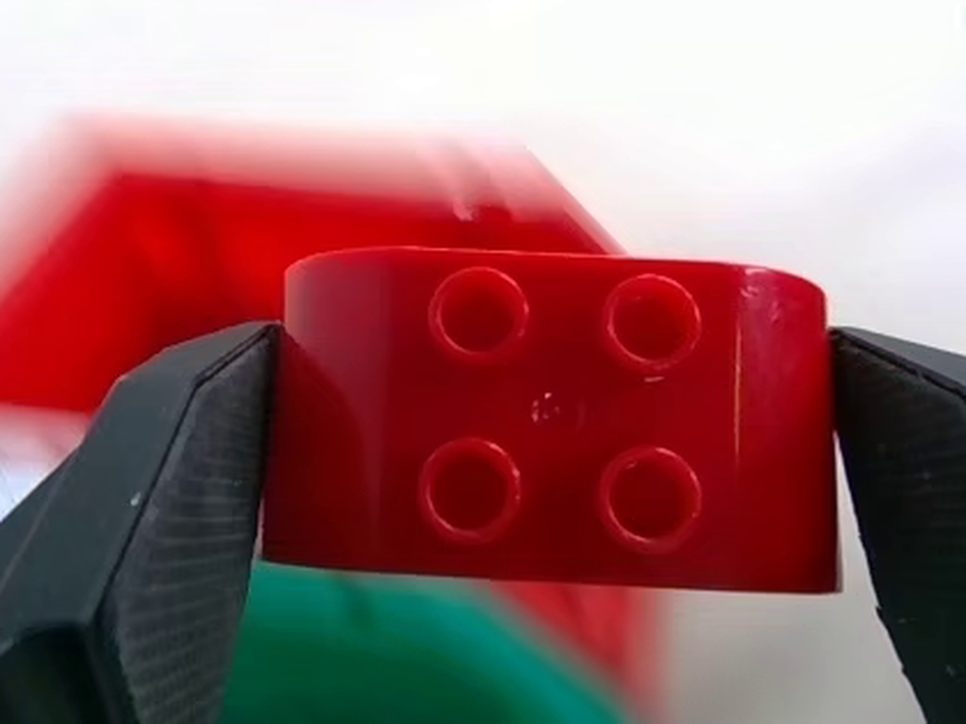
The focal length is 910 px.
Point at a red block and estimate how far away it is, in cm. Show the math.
Position in the image: (507, 417)
Edge pixels: (277, 403), (830, 431)
Size in the image = √((830 − 277)² + (431 − 403)²) = 554 px
True size ≈ 5.7 cm
Depth = focal length × true size / size in the image = 910 × 5.7 / 554 = 9.4 cm
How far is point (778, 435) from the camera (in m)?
0.088
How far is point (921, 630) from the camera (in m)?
0.080
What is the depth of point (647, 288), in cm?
8.9
